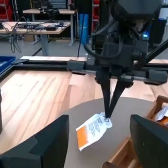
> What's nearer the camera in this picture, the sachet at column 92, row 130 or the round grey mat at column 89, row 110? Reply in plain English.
the sachet
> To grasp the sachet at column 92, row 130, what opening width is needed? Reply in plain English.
My estimate is 75 mm.
